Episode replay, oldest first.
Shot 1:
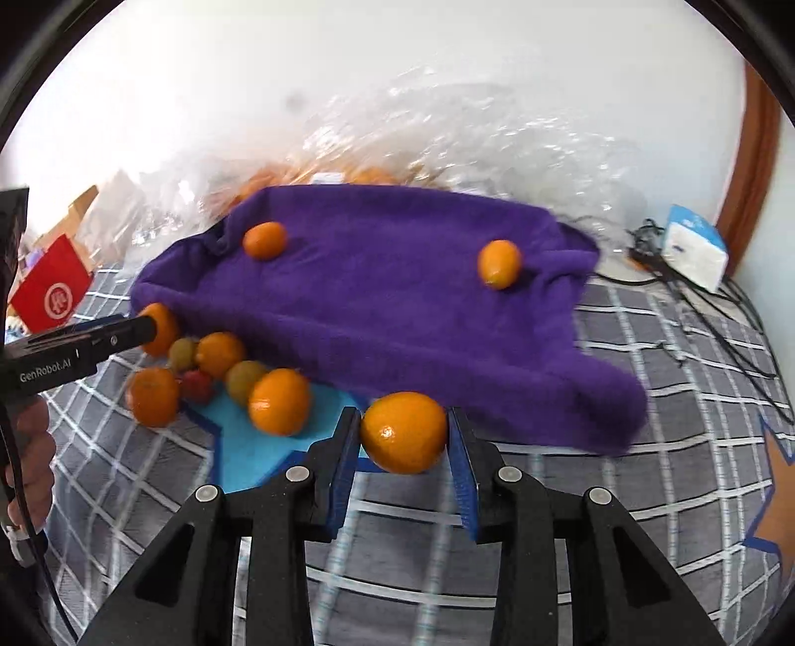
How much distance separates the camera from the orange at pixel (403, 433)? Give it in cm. 9.7 centimetres.
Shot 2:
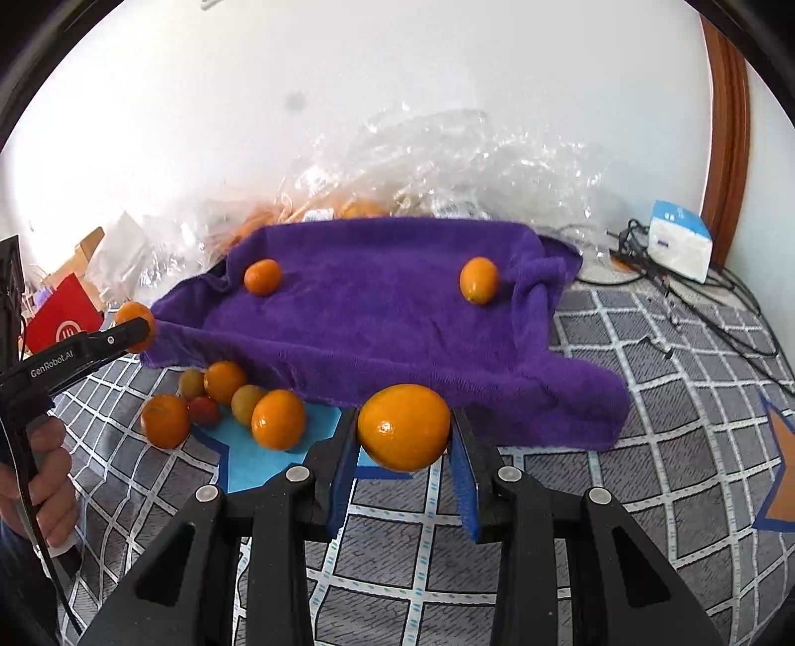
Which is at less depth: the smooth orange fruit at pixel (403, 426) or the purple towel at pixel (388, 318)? The smooth orange fruit.
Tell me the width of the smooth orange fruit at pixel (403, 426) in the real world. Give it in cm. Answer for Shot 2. 3.2 centimetres.
